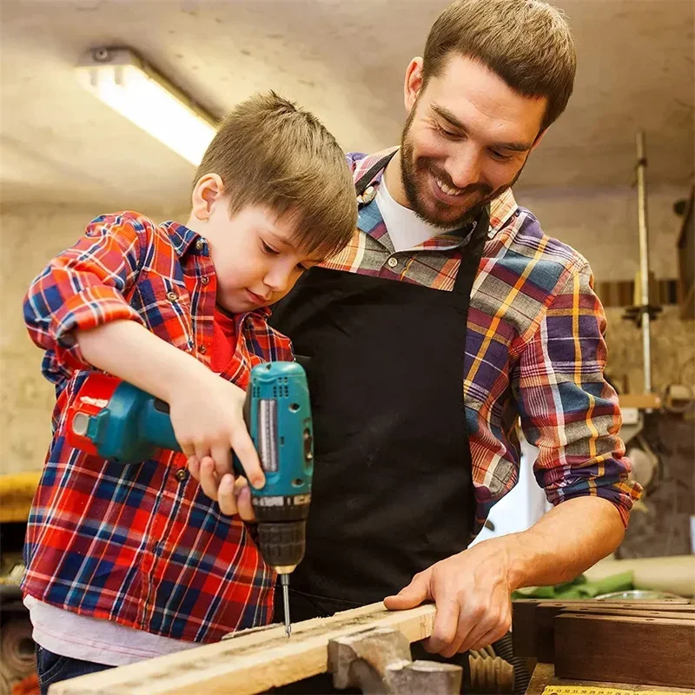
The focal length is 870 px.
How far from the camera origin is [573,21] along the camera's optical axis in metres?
3.53

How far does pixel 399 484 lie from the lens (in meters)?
1.66

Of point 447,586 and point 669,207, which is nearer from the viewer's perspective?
point 447,586

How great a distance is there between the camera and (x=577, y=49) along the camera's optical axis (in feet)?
12.3

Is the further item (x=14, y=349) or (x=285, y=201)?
(x=14, y=349)

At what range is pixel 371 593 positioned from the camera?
1623 millimetres

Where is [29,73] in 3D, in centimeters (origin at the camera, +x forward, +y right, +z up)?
(414, -151, 130)

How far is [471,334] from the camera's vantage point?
1.73m

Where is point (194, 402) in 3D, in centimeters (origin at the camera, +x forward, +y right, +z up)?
(106, -19, -7)

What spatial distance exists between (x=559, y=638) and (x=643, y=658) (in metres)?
0.17

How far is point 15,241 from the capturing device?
257 inches

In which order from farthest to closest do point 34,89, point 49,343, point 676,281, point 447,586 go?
point 676,281
point 34,89
point 447,586
point 49,343

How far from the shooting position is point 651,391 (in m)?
4.83

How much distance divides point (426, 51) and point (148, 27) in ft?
7.77

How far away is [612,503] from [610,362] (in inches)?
161

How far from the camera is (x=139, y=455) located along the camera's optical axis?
3.90 feet

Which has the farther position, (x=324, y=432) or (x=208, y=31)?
(x=208, y=31)

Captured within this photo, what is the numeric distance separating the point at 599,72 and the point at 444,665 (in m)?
3.62

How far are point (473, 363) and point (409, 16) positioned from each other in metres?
2.34

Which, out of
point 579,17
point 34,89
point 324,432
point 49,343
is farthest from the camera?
point 34,89

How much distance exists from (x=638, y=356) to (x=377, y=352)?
428 cm

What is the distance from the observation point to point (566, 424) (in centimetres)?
174

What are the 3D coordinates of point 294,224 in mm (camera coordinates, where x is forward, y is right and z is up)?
(1405, -85, 198)
